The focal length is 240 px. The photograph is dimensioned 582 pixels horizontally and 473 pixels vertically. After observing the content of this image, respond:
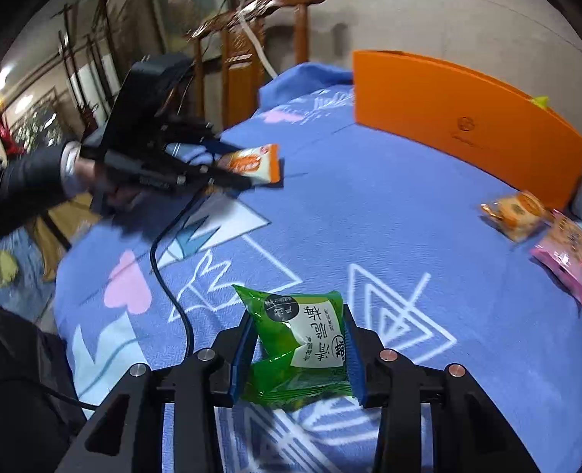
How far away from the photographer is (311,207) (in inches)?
8.07

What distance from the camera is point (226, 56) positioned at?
62.9 centimetres

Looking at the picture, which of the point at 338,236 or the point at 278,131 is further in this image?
the point at 278,131

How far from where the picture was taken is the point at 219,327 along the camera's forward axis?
137 millimetres

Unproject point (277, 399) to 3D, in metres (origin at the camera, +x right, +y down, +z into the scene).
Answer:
(-0.007, 0.071, 0.086)

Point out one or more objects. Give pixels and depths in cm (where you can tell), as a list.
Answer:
- pink packet [566,250]
- black cable [161,281]
- green snack packet [301,334]: 8.8 cm
- orange cracker packet [516,214]

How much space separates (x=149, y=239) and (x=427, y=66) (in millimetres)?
359

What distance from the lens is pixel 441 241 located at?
0.161 metres

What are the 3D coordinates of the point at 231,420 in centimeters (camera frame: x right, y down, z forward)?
(-3.2, 9.3, 9.1)

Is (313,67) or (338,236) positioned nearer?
(338,236)

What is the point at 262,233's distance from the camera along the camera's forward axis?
19.1 centimetres

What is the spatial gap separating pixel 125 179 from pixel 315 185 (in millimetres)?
179

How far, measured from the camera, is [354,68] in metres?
0.253

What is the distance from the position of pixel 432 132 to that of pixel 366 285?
9.19 inches

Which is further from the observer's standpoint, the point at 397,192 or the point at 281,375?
the point at 397,192

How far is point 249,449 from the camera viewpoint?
0.080 metres

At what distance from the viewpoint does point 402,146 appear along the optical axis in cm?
26.5

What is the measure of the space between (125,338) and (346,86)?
654mm
